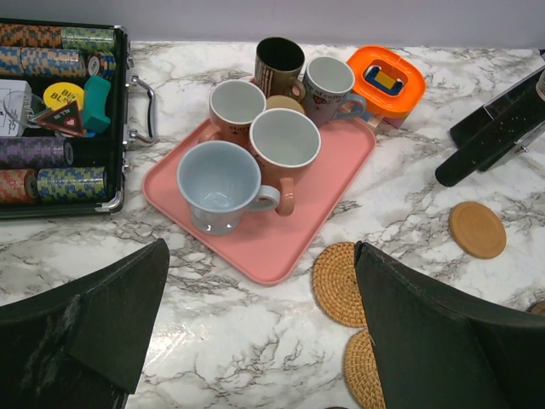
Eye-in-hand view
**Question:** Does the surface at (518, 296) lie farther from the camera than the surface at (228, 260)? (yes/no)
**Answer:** yes

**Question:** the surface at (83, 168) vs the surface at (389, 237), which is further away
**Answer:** the surface at (389, 237)

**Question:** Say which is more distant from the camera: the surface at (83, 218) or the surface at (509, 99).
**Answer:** the surface at (509, 99)

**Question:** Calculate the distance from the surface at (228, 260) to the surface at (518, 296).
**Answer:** roughly 15.9 in

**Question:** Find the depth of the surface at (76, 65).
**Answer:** roughly 17.6 in

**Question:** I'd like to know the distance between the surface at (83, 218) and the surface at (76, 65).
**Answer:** roughly 8.5 in

